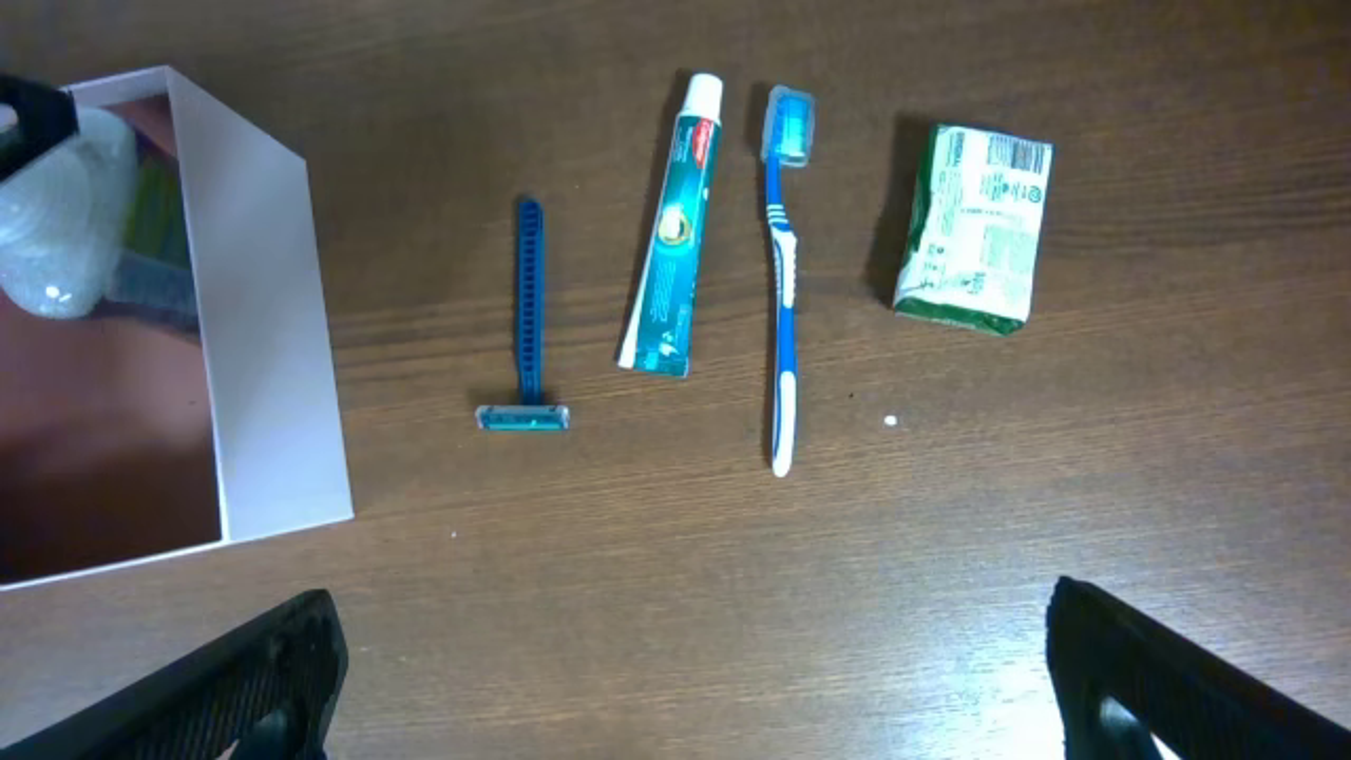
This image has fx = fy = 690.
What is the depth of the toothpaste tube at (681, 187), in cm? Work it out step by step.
Physical span ≈ 14.6 cm
Edge pixels: (653, 370), (700, 74)
Span in pixels = sqrt((700 - 653)^2 + (370 - 74)^2) = 300 px
Distance from the camera = focal length * physical span / span in pixels = 690 * 14.6 / 300 = 33.6 cm
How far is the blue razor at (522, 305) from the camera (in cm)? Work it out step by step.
Physical span ≈ 11.6 cm
Edge pixels: (522, 199), (522, 431)
Span in pixels = 431 - 199 = 232 px
Distance from the camera = focal length * physical span / span in pixels = 690 * 11.6 / 232 = 34.5 cm
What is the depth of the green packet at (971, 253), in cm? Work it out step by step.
Physical span ≈ 8.8 cm
Edge pixels: (957, 324), (995, 133)
Span in pixels = sqrt((995 - 957)^2 + (324 - 133)^2) = 195 px
Distance from the camera = focal length * physical span / span in pixels = 690 * 8.8 / 195 = 31.1 cm
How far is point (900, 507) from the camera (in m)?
0.327
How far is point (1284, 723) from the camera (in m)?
0.060
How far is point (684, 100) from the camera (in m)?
0.336
